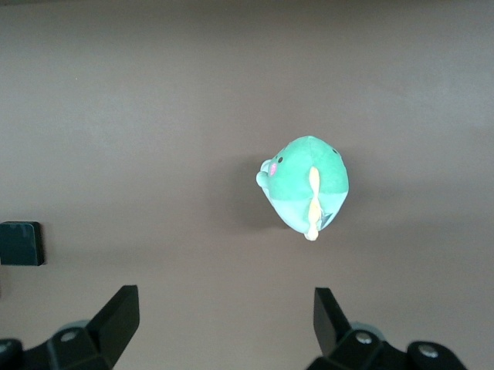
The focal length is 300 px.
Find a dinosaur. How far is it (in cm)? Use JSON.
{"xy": [307, 186], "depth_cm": 35.7}
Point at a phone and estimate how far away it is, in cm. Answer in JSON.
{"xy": [21, 243], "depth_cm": 55.5}
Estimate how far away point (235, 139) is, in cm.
53.0
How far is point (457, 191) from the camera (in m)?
0.527
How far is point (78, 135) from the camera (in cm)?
53.9
